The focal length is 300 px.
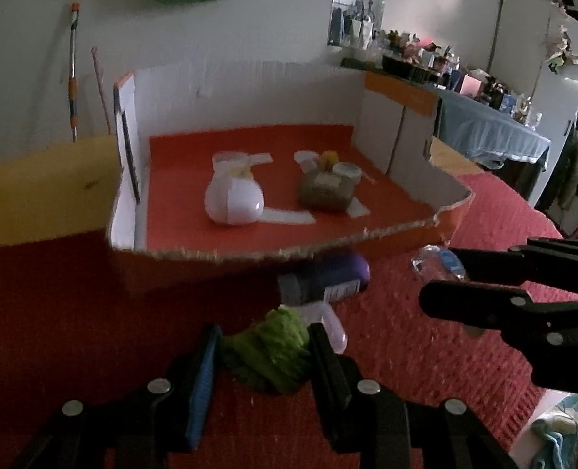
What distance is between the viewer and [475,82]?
1248 millimetres

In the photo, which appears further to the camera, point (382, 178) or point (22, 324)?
point (382, 178)

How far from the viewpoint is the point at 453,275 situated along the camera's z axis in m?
0.131

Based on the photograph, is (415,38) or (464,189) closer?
(464,189)

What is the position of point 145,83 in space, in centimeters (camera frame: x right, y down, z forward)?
(-14.5, -16.2, 25.5)

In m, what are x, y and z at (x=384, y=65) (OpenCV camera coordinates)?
(0.435, -0.750, 1.111)

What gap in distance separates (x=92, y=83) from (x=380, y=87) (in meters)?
1.212

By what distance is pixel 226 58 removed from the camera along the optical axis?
1124 millimetres

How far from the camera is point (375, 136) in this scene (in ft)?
1.126

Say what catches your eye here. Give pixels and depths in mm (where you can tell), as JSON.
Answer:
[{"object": "cut-down cardboard box", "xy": [242, 252]}, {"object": "fuzzy green ball", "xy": [270, 355], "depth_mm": 96}]

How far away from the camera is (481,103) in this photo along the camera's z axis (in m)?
1.175

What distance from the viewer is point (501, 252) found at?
136 mm

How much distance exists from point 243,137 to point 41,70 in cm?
124.1

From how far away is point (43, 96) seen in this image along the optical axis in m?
0.864

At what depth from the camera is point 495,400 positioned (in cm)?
13.8

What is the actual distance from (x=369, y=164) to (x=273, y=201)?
6.09 inches

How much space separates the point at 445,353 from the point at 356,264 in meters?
0.087

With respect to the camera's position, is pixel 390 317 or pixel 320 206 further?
pixel 320 206
